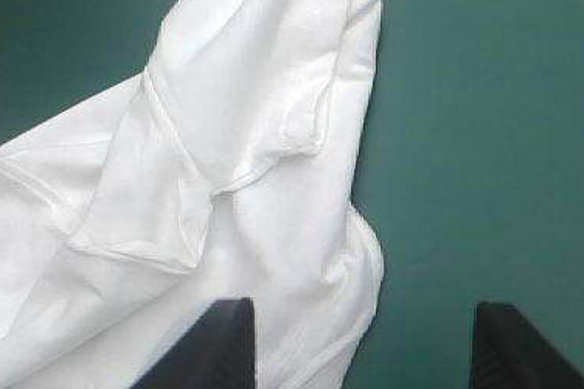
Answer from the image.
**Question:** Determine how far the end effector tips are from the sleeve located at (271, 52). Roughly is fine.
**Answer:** About 275 mm

